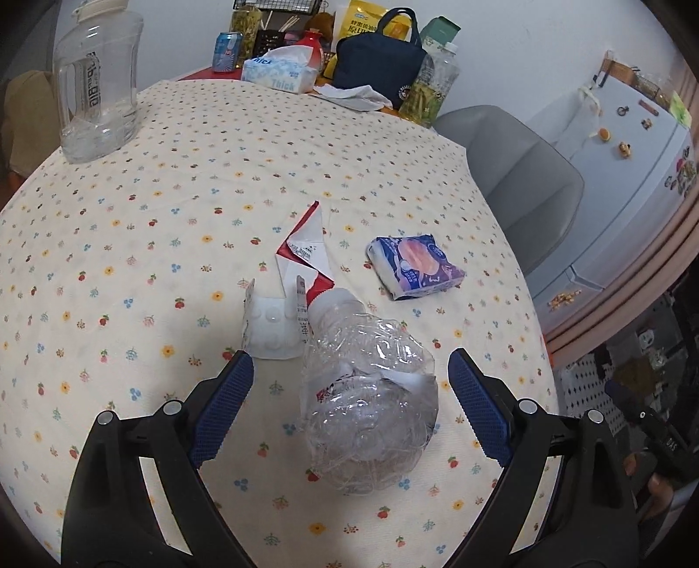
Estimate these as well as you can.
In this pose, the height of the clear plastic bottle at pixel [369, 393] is 4.4 centimetres.
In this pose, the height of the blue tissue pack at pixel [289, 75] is 6.1 centimetres.
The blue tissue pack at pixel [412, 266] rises 2.2 centimetres from the table.
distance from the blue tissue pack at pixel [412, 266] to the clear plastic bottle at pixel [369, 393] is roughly 10.7 centimetres
